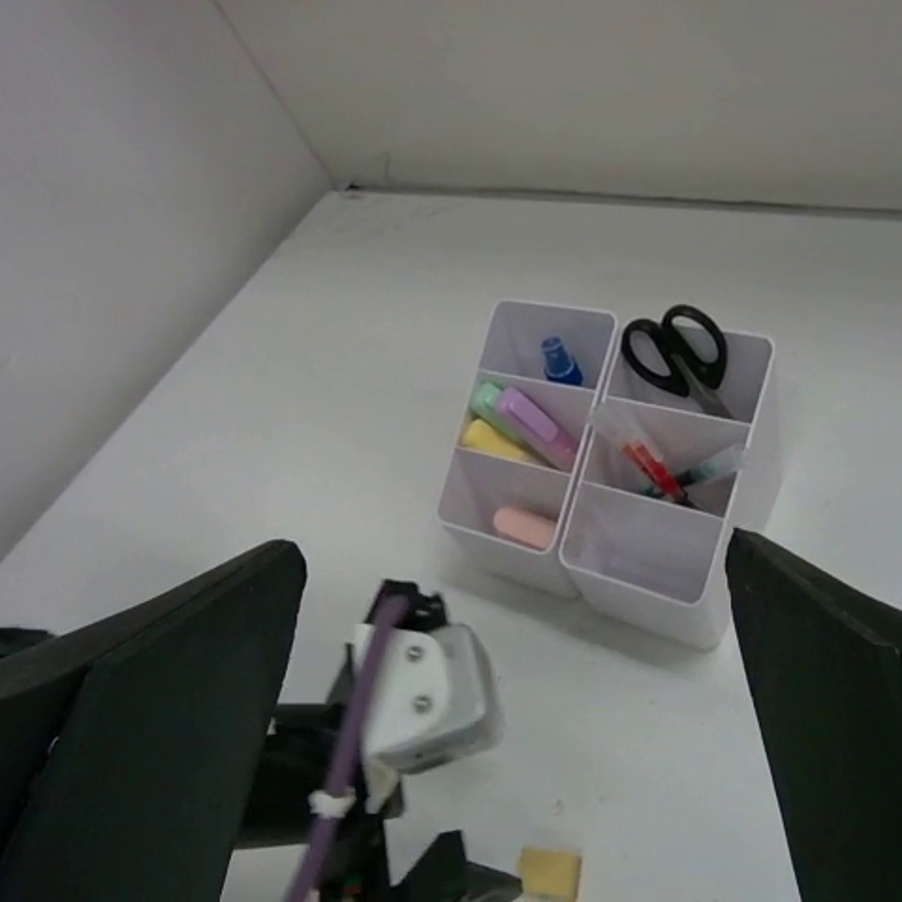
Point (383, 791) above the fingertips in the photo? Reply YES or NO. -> NO
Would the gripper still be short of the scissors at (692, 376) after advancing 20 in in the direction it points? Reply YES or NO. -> NO
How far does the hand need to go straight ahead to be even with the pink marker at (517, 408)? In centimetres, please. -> Approx. 25.6 cm
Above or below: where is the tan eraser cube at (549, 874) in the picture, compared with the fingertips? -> Below
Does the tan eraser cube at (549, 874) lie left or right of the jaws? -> Right
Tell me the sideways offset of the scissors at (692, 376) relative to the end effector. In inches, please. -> 4.0 in to the right
